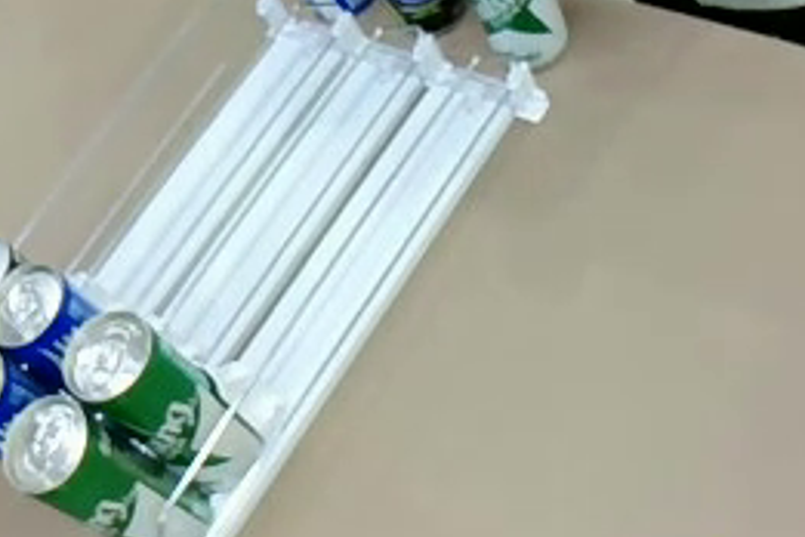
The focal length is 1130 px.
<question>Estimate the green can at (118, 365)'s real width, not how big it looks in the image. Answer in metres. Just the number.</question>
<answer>0.048</answer>
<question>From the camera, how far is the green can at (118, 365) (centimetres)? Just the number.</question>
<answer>54.3</answer>
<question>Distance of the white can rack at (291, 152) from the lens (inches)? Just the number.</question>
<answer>30.1</answer>
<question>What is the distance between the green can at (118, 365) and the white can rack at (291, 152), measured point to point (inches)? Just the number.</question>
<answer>10.3</answer>
